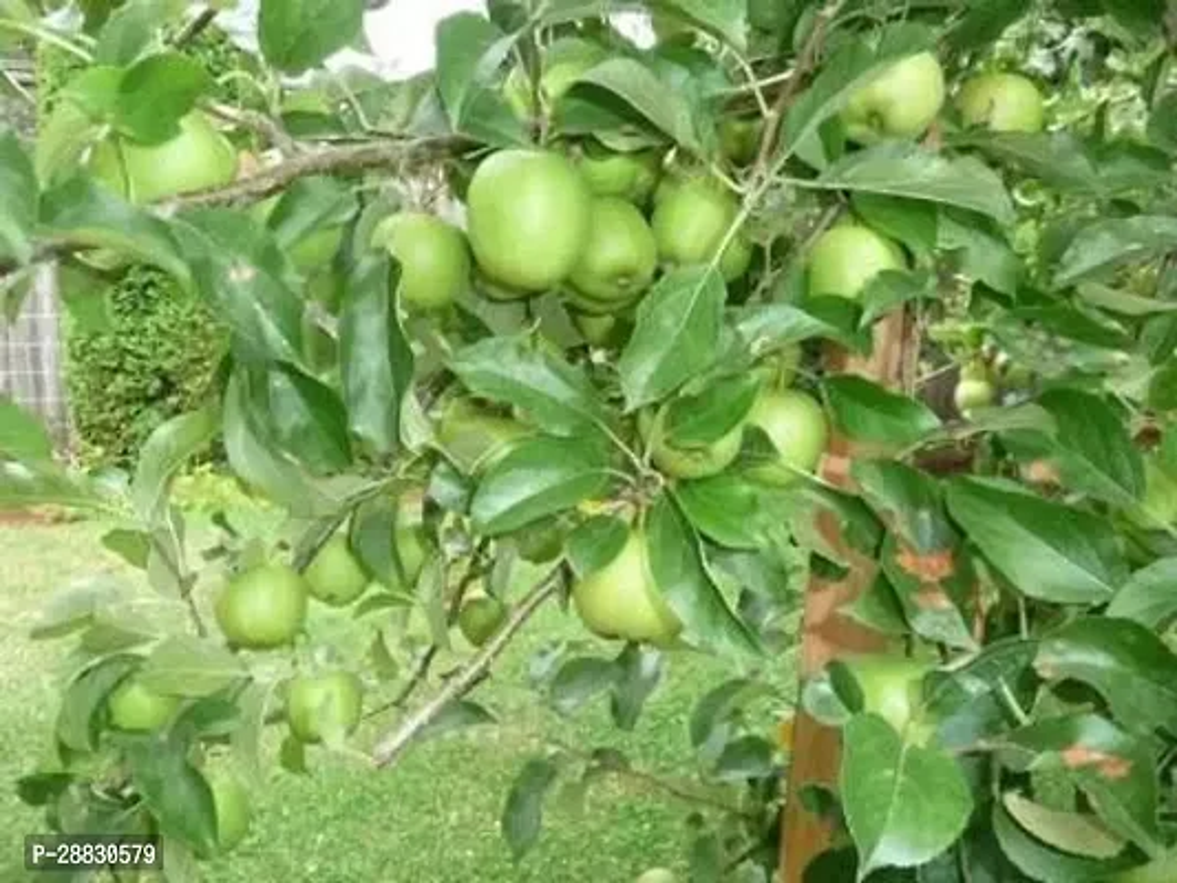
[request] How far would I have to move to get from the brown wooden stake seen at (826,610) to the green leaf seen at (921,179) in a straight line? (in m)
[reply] about 0.361 metres
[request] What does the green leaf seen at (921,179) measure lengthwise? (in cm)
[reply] about 10.2 centimetres
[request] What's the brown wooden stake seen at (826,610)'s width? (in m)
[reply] about 0.049 metres
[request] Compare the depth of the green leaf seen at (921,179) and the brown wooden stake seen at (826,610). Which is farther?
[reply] the brown wooden stake
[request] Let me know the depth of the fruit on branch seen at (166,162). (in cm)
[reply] about 131.1 centimetres
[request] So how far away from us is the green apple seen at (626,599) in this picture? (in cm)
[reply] about 142.6 centimetres
